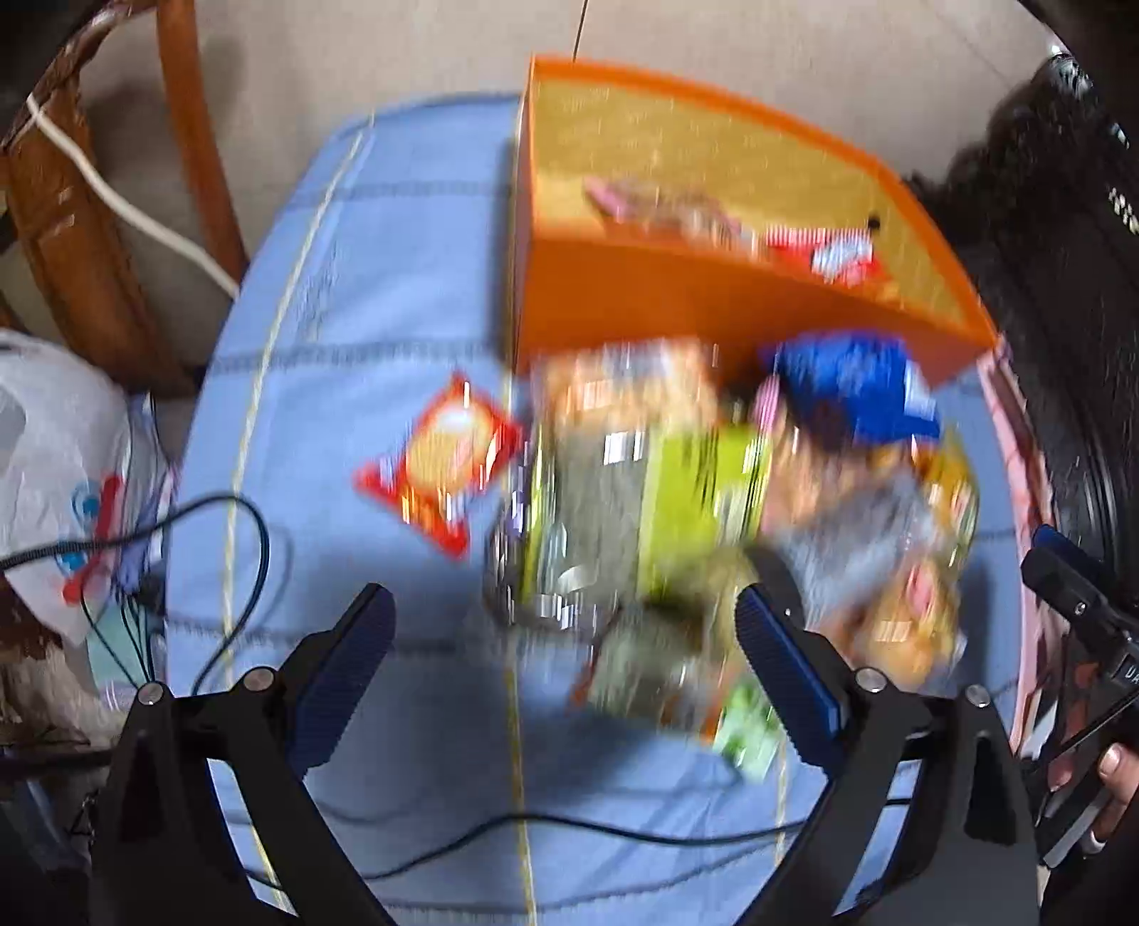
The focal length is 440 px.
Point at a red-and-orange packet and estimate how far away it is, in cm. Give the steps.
Pixel: (445, 464)
Edge pixels: (403, 523), (494, 399)
Span in pixels = sqrt((494 - 403)**2 + (523 - 399)**2) = 154 px
Actual span ~ 7.5 cm
Depth = focal length * actual span / span in pixels = 440 * 7.5 / 154 = 21.4 cm
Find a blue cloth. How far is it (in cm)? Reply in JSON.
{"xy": [355, 320], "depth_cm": 24.3}
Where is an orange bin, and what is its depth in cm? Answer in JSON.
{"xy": [641, 300], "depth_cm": 18.1}
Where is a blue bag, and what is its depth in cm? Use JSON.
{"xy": [846, 388], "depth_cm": 15.1}
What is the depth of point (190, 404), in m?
0.419
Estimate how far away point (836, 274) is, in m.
0.243
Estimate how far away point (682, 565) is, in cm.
17.1
